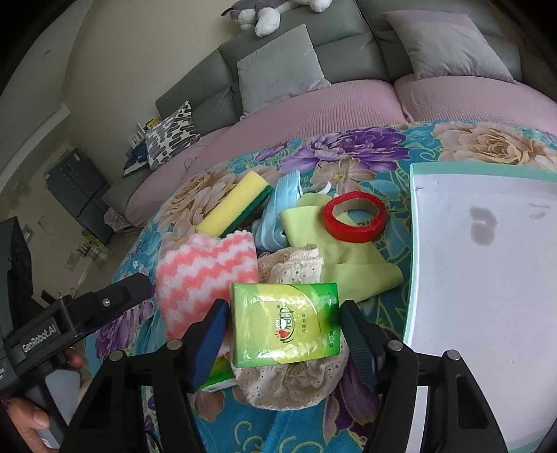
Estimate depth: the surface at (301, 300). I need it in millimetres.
113 millimetres.
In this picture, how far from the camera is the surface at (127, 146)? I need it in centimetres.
186.8 centimetres.
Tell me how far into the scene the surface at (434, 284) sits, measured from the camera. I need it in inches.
4.9 inches.
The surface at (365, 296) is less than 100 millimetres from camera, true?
No.
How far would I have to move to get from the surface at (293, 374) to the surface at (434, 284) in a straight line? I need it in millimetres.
120 millimetres.
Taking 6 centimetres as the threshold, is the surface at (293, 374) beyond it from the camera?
Yes.
